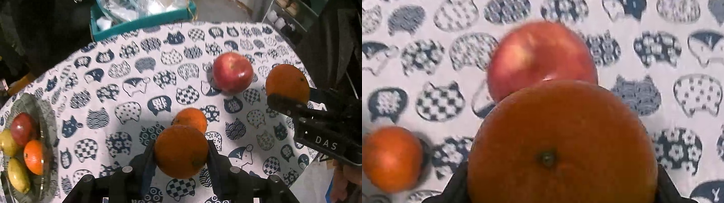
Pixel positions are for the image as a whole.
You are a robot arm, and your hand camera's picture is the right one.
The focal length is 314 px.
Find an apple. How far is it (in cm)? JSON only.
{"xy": [543, 59], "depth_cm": 18.4}
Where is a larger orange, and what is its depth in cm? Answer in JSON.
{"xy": [562, 170], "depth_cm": 8.7}
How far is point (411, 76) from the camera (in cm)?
24.6
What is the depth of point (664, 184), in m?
0.098
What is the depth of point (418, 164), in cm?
19.2
